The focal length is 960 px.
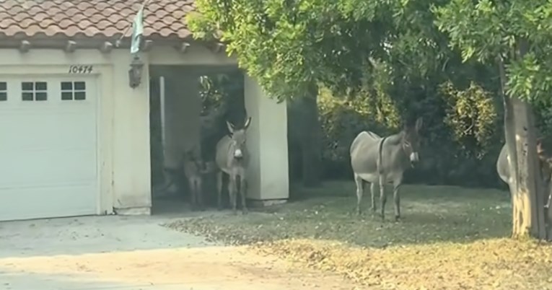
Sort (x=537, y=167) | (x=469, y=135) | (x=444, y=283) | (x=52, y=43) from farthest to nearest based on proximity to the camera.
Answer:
(x=469, y=135) > (x=52, y=43) > (x=537, y=167) > (x=444, y=283)

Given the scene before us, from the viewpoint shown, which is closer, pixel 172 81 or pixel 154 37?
pixel 154 37

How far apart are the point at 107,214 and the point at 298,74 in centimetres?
572

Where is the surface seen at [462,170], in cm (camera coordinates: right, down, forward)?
(437, 60, 2236)

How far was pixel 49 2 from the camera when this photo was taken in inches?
677

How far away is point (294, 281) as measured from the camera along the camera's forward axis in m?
10.5

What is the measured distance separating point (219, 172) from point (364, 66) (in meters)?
5.86

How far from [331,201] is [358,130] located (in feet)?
18.2

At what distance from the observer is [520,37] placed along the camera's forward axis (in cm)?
959

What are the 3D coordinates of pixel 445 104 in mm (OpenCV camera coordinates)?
(3989, -959, 22484)

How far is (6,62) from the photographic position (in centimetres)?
1603

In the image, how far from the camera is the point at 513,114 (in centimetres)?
1254

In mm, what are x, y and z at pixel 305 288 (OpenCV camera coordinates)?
(312, 1520, 10094)

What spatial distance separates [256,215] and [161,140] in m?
7.61

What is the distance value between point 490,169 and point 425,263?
35.7ft

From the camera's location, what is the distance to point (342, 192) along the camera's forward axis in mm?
20750

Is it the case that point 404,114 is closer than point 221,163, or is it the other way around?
point 221,163

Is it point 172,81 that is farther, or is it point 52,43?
point 172,81

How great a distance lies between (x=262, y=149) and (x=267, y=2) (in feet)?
18.9

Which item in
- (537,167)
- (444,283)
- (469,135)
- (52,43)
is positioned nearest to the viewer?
(444,283)

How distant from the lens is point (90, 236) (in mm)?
14320

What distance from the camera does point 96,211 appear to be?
16.9 meters

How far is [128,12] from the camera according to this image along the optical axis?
1714cm
